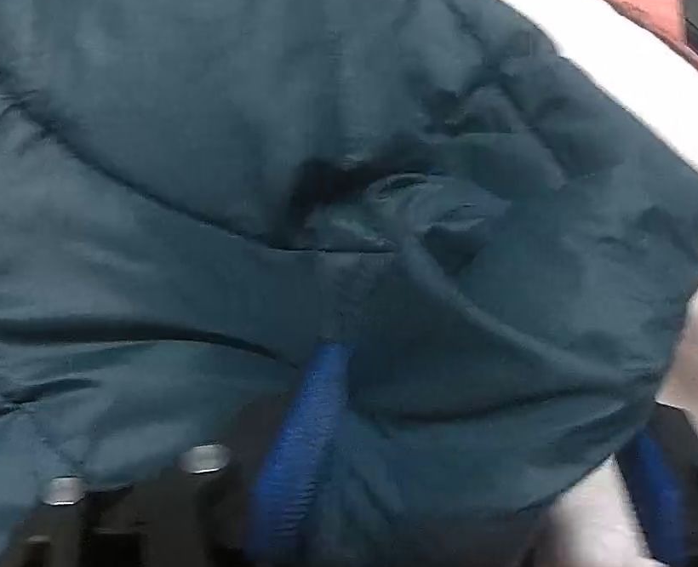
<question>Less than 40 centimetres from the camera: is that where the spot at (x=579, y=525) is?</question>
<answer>yep</answer>
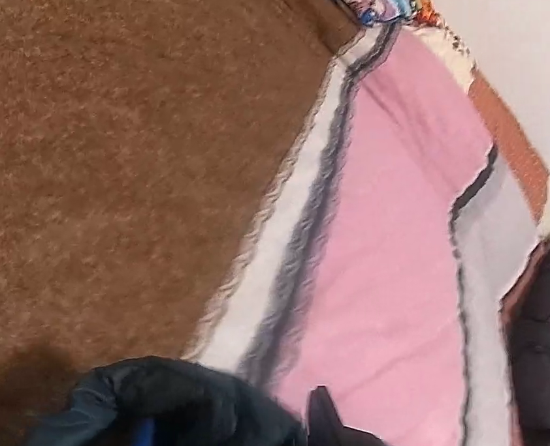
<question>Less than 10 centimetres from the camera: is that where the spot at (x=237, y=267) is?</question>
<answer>nope</answer>
